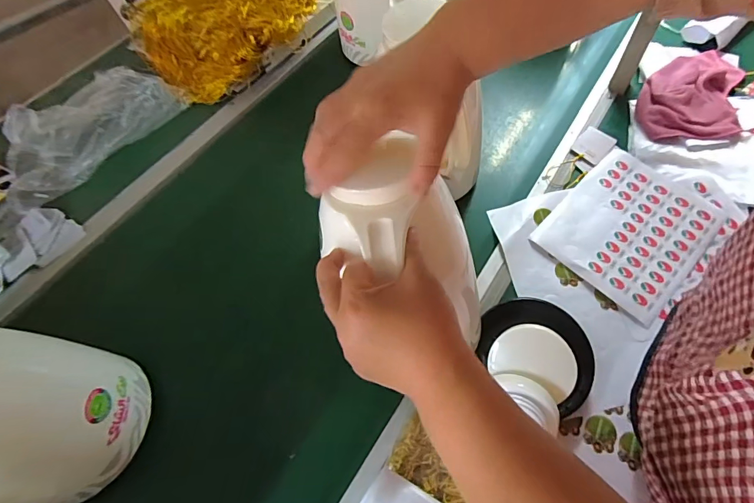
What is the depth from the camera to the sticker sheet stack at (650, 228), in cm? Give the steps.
Edges: (575, 184), (699, 279)
Actual size parallel to the image plane ≈ 22.2 cm
Size in pixels = sqrt((699 - 575)^2 + (279 - 184)^2) = 156 px
Focal length ≈ 410 px
Depth = focal length * actual size / size in pixels = 410 * 22.2 / 156 = 58.3 cm
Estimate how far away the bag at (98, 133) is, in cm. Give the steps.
Edges: (10, 181), (186, 102)
Actual size parallel to the image plane ≈ 31.9 cm
Size in pixels = sqrt((186 - 10)^2 + (181 - 102)^2) = 193 px
Depth = focal length * actual size / size in pixels = 410 * 31.9 / 193 = 67.8 cm
